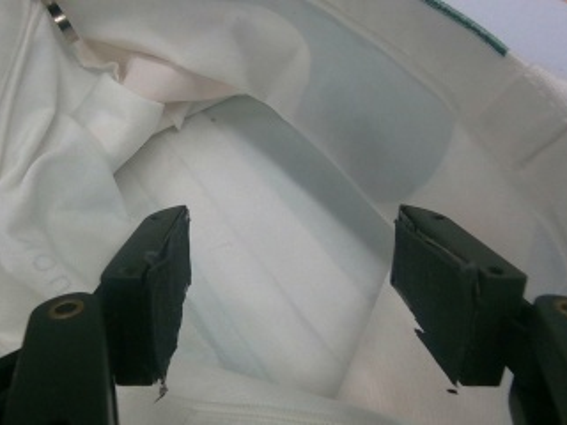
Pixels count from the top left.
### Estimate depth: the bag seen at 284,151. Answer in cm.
About 26.8 cm.

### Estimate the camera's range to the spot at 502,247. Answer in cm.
That's 15.5 cm.

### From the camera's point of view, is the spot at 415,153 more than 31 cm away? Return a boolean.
False

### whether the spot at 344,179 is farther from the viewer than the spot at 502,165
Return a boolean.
True

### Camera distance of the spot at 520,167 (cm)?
I'd estimate 13.6 cm.

